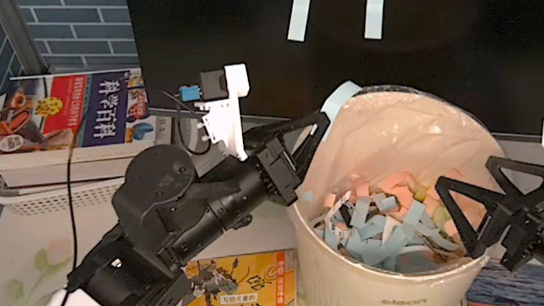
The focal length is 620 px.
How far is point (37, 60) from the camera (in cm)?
122.6
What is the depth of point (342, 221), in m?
0.882
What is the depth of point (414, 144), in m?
0.835
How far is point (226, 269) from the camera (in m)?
0.940
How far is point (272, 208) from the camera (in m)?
0.609
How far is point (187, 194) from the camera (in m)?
0.496
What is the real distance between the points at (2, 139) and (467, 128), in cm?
69.7
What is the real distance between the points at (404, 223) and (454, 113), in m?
0.179
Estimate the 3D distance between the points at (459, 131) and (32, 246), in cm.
68.6
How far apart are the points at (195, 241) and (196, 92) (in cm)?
13.7
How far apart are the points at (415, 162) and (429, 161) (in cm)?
2.2
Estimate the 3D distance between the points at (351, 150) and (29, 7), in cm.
70.4
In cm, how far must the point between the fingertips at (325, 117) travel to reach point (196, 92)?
14.2
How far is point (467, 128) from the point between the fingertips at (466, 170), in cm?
15.2
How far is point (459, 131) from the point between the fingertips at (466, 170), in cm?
15.9
